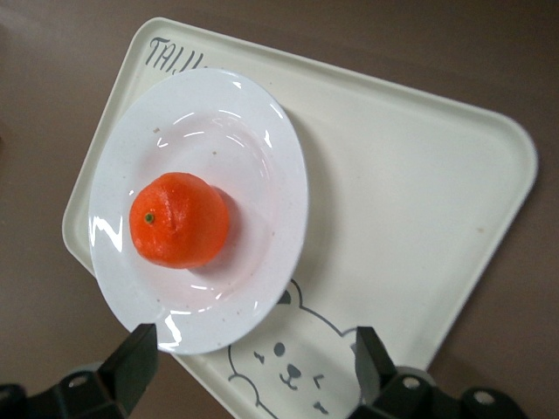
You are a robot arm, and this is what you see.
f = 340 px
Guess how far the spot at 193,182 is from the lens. 242 millimetres
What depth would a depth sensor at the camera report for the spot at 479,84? 207 millimetres
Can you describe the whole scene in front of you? An orange citrus fruit sits on a round white plate, which rests on a cream tray with a cartoon animal face drawn on it. The tray lies on a plain brown surface. The two dark fingers of my gripper show at the bottom of the view.
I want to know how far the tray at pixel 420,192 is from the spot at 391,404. 149 millimetres
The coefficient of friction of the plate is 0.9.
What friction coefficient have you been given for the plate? The plate's coefficient of friction is given as 0.9.
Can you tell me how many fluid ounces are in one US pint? There are 16 US fluid ounces in one US pint.
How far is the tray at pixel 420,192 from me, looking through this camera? 215 millimetres
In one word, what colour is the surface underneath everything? Brown
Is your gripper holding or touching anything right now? No, my gripper is open and isn't holding or touching anything.
